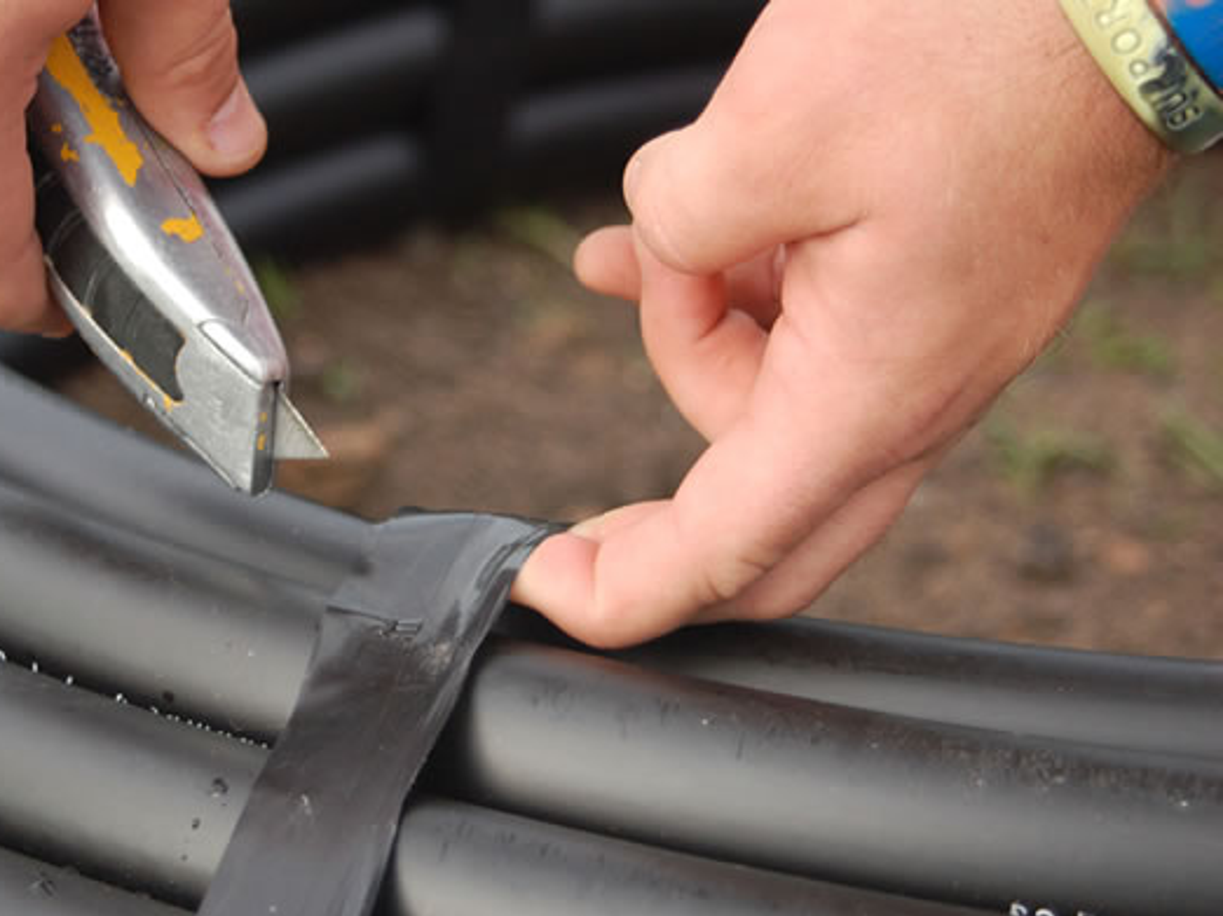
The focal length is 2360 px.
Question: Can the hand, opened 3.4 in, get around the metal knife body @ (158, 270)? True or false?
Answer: true

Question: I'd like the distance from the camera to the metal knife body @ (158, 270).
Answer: approx. 0.483 m

